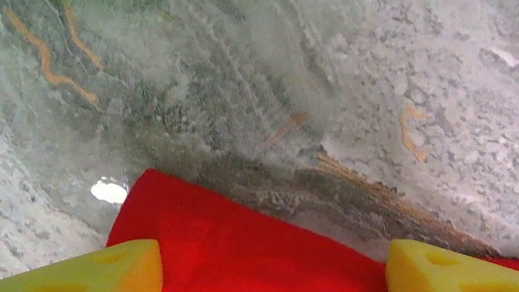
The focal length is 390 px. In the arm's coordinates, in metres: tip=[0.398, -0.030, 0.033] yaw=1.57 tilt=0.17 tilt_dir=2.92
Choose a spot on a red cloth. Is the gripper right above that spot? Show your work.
Red cloth: at (255, 282)
Going straight down, the gripper lands at: (273, 260)
Error right in the image ~ -0.005 m
Error up in the image ~ -0.003 m
Image right, in the arm's axes = (cos(yaw), sin(yaw)) = (cos(1.57), sin(1.57)) = (0.001, 1.000)
Image up, in the arm's axes = (-sin(yaw), cos(yaw)) = (-1.000, 0.001)
Move = error right * image right + error up * image up = -0.005 * (0.001, 1.000) + (-0.003) * (-1.000, 0.001) = (0.003, -0.005) m
New position = tip + move = (0.398, -0.030) + (0.003, -0.005) = (0.401, -0.035) m
Distance to move = sqrt(0.003**2 + (-0.005)**2) = 0.006 m
Lined up (within 0.02 m)? 0.006 < 0.02, so yes
